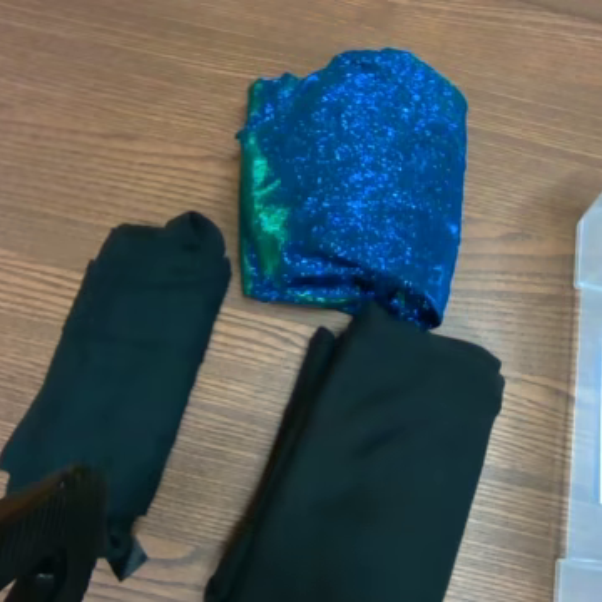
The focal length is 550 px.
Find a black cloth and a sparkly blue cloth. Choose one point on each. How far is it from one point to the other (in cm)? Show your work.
Black cloth: at (99, 423), depth ≈ 34.1 cm
Sparkly blue cloth: at (352, 136), depth ≈ 37.7 cm
Gap in the image plane ≈ 24.9 cm
Depth gap = 37.7 - 34.1 = 3.6 cm
Total distance = √(gap in the image plane² + depth gap²) = √(24.9² + 3.6²) = 25.2 cm
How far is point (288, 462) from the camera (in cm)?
33.4
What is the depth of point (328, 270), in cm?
35.6
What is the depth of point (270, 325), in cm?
40.1
